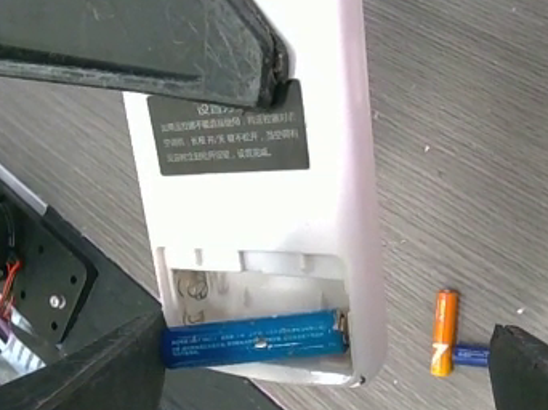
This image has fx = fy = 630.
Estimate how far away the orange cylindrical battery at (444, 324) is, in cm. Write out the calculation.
Actual size ≈ 4.3 cm
Edge pixels: (441, 375), (447, 291)
Size in pixels = √((447 − 441)² + (375 − 291)²) = 84 px
Distance from the camera = focal length × actual size ÷ size in pixels = 630 × 4.3 ÷ 84 = 32.2 cm
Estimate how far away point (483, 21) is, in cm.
30.8
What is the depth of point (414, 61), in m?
0.33
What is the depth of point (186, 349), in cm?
14.0
